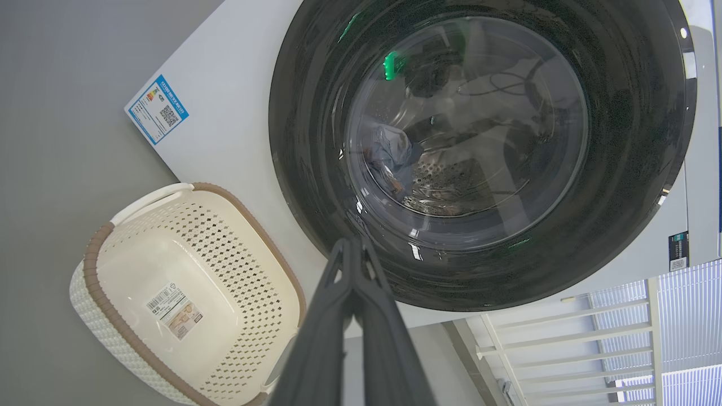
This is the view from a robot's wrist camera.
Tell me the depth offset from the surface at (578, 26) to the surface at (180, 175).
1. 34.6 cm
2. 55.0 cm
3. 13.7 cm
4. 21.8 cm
4.
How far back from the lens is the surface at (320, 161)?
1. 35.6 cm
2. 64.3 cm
1.
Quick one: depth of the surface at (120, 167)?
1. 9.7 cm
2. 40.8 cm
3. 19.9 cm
2.
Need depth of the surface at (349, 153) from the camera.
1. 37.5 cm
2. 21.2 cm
1.
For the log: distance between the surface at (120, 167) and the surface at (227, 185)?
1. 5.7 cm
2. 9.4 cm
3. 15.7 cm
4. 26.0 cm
3.
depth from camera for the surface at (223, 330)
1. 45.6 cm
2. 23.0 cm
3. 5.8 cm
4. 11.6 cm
1.
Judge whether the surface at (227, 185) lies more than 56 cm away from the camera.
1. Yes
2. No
2.
